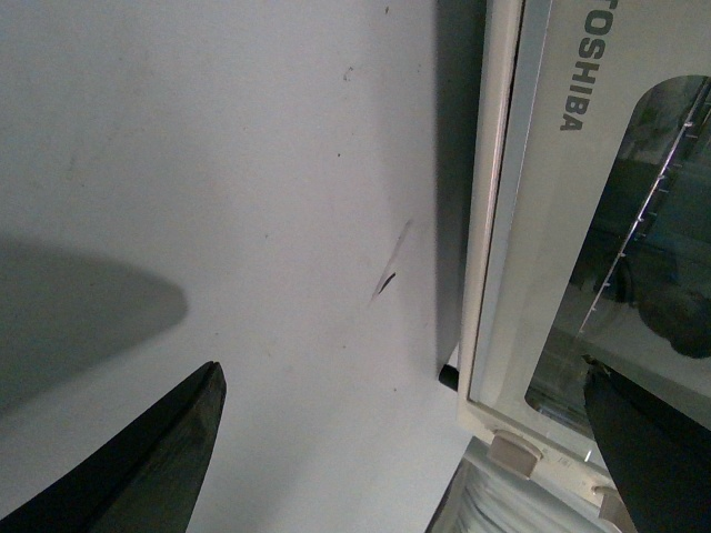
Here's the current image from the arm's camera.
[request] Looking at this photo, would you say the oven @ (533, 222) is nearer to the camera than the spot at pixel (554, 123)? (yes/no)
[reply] No.
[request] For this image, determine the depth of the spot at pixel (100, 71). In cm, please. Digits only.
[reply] 6.7
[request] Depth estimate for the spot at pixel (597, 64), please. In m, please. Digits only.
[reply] 0.116
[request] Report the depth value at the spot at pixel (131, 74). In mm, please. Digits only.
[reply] 71
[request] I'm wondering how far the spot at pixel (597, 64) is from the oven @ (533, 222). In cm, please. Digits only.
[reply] 6.2
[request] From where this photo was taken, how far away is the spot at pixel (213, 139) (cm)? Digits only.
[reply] 8.9
